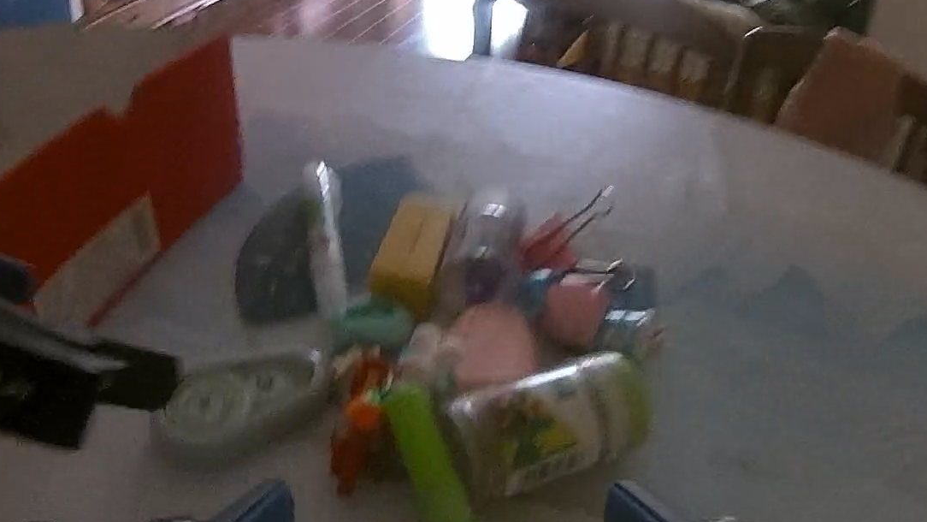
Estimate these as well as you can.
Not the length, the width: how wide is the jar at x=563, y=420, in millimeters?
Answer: Close to 42 mm.
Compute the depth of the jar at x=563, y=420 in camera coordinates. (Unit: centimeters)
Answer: Around 23.6 cm.
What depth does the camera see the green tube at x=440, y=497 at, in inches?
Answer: It's 9.1 in away.
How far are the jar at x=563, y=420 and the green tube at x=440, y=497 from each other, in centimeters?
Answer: That's roughly 5.5 cm.
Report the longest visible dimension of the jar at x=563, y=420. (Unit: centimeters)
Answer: That's around 8.2 cm.
